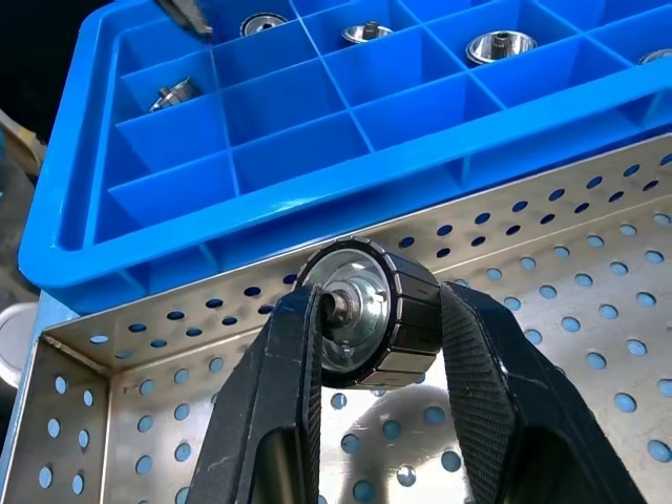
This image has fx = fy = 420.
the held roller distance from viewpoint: 0.09 metres
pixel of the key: key not visible
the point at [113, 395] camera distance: 0.16 metres
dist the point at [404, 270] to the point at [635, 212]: 0.13 metres
